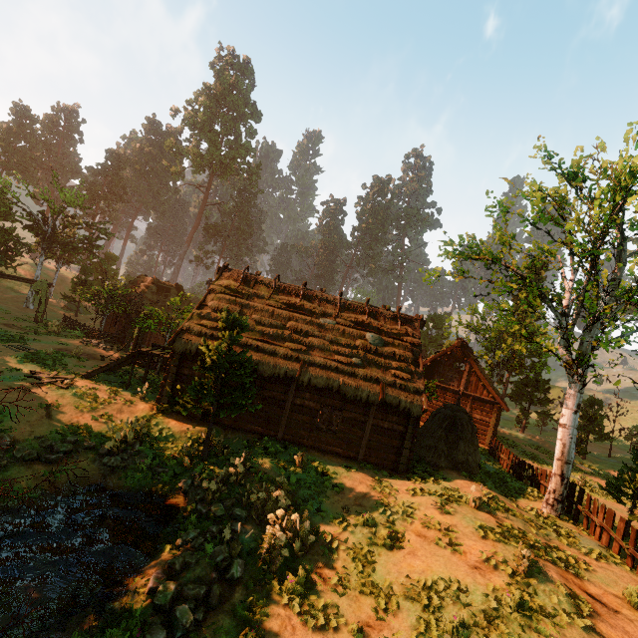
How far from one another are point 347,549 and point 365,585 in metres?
1.20

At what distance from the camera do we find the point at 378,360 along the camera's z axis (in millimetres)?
16359

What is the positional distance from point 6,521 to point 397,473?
45.8ft

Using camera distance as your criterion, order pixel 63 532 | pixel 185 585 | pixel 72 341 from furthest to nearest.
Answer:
pixel 72 341
pixel 63 532
pixel 185 585

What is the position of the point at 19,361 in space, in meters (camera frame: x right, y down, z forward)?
(-15.79, 2.23, 16.81)

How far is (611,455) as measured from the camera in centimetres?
3725

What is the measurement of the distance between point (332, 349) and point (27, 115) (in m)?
69.1

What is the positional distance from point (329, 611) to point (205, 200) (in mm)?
71455

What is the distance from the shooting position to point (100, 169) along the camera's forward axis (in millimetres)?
57250

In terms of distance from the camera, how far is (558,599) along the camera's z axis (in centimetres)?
758

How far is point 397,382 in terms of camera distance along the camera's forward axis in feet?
51.0

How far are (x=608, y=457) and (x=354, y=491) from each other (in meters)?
39.5

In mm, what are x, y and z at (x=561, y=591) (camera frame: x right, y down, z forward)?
(5969, 6704, 7844)

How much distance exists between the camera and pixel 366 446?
606 inches

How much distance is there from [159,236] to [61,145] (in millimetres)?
22571

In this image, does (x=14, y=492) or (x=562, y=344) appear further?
(x=562, y=344)

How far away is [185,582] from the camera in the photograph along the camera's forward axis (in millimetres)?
7621

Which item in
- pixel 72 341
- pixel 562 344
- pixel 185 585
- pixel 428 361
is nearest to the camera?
pixel 185 585

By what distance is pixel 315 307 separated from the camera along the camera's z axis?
60.2 feet

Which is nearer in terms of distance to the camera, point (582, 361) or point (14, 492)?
point (14, 492)

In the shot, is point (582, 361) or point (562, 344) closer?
point (582, 361)

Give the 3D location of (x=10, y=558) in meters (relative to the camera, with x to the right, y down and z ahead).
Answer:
(-7.68, 5.97, 7.95)

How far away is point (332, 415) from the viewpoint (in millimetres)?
15562
